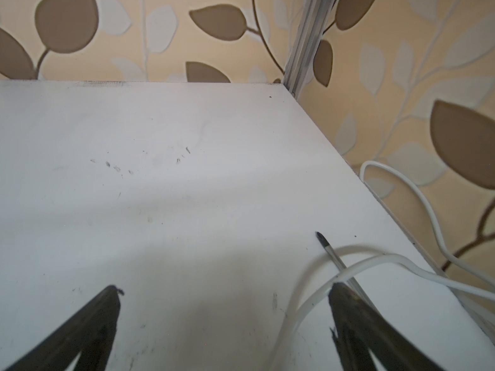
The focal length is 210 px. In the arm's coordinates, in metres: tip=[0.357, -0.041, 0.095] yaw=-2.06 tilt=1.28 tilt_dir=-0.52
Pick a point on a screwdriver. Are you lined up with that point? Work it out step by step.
Screwdriver: at (330, 250)
Going straight down, the gripper lands at: (211, 343)
Gap right in the picture ≈ 0.115 m
Gap up in the picture ≈ 0.073 m
Picture right, in the arm's axes = (cos(yaw), sin(yaw)) = (cos(-2.06), sin(-2.06)) = (-0.470, -0.883)
Picture up, in the arm's axes = (-sin(yaw), cos(yaw)) = (0.883, -0.470)
Move = gap right × picture right + gap up × picture up = 0.115 × (-0.470, -0.883) + 0.073 × (0.883, -0.470) = (0.010, -0.136) m
New position = tip + move = (0.357, -0.041) + (0.010, -0.136) = (0.367, -0.177) m
Distance to move = √(0.010² + (-0.136)²) = 0.136 m
Lined up (within 0.02 m)? 0.136 ≥ 0.02, so no
